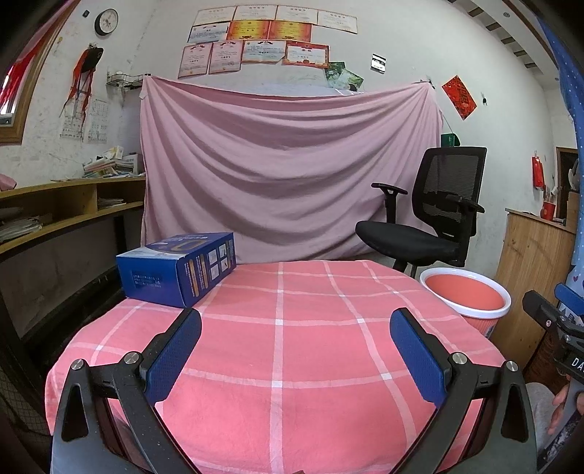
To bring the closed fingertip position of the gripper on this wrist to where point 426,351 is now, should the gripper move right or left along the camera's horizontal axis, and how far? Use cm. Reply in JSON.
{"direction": "right", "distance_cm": 5.2}

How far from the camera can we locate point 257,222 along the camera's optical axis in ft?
3.87

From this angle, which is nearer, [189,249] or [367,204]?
[189,249]

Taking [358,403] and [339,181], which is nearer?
[358,403]

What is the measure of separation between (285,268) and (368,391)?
1.142ft

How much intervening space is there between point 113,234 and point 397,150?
1891 mm

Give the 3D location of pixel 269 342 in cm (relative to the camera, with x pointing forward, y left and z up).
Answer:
(23.7, 2.7, -10.9)

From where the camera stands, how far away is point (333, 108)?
1.09 meters

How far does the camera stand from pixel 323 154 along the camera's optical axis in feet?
3.79

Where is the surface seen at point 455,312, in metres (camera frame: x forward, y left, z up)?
(0.300, -0.280, -0.115)

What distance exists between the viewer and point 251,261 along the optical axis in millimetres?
1226

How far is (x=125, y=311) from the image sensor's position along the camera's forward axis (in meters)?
0.25

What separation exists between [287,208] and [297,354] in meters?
1.03

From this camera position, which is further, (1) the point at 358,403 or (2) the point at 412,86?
(2) the point at 412,86

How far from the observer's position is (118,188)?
85.3 cm

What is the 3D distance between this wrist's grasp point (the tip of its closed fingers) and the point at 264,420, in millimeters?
105

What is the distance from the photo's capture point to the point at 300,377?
18.7 centimetres

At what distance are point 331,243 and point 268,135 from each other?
0.70 metres

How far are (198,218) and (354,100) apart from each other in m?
1.13

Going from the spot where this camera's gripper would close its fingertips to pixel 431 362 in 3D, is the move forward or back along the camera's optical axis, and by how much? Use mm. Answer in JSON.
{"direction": "back", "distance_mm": 67}

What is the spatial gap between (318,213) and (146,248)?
39.53 inches

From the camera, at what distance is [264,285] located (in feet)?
1.28

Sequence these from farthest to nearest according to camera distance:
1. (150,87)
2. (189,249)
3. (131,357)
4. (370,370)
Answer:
1. (150,87)
2. (189,249)
3. (370,370)
4. (131,357)

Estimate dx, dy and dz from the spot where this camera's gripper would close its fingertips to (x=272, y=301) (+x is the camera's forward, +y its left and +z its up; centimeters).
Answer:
(19.8, 3.1, -4.8)

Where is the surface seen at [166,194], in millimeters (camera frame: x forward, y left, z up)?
(1056, 683, 279)

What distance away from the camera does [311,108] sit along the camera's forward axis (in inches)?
42.41

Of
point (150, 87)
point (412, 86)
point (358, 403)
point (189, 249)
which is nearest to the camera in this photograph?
point (358, 403)
